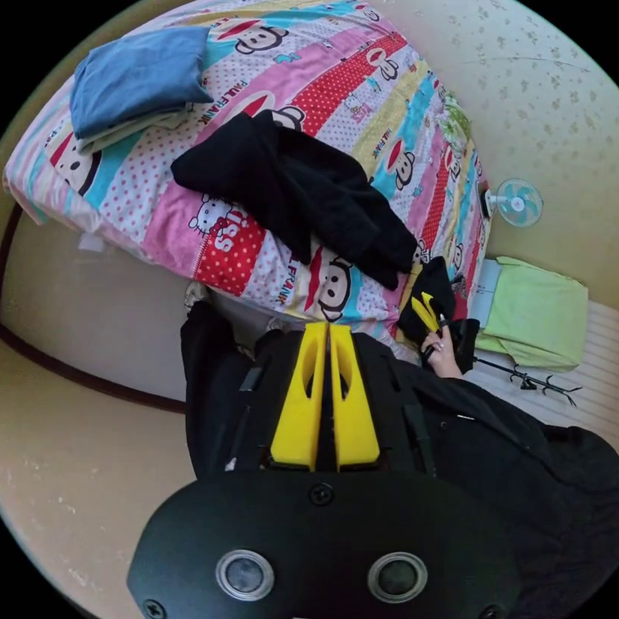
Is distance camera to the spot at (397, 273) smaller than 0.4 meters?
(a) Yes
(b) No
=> b
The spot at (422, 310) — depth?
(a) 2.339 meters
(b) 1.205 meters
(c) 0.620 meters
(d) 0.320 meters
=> c
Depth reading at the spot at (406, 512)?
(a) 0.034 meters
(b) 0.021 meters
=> a
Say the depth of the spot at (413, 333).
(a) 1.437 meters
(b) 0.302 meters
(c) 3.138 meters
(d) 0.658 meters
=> d
